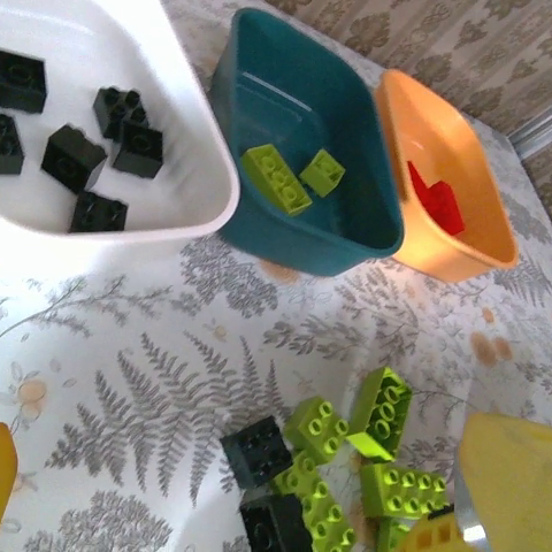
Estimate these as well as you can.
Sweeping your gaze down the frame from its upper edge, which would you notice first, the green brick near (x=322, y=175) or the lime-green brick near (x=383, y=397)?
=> the green brick
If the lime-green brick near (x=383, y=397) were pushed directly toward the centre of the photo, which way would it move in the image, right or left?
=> left
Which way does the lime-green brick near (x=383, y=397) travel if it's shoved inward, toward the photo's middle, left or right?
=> left
